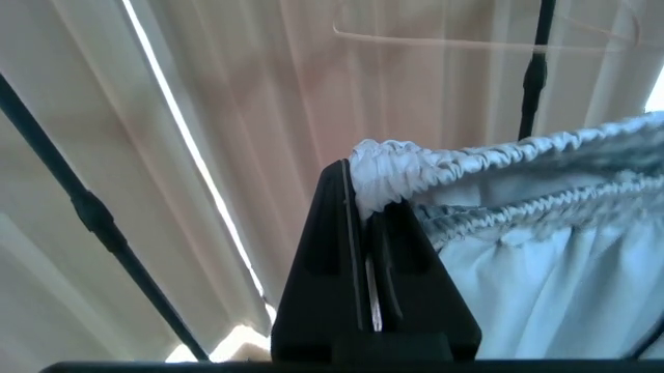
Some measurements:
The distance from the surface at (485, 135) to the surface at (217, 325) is 1075 mm.
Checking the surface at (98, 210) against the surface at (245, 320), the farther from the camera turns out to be the surface at (245, 320).
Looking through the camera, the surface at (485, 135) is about 1002 mm away.
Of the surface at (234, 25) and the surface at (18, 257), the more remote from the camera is the surface at (18, 257).
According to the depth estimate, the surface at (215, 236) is 948 mm from the camera.
